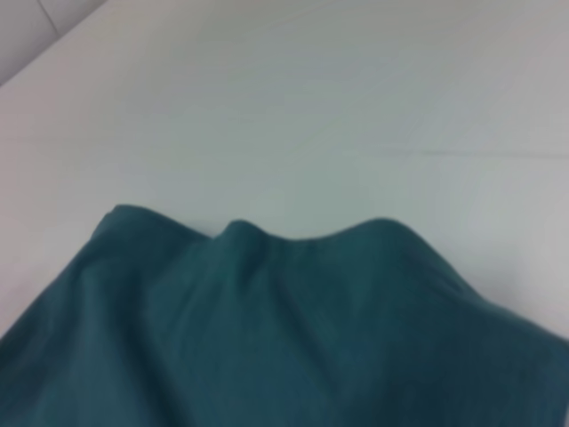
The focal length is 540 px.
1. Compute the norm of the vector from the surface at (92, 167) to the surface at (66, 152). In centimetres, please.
5.7 cm
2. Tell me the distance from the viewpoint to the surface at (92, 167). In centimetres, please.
47.0 cm
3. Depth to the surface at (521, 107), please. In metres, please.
0.343 m
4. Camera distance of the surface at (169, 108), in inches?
19.9 in
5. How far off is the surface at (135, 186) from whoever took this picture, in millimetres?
424 mm
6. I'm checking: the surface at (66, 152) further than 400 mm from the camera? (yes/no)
Yes
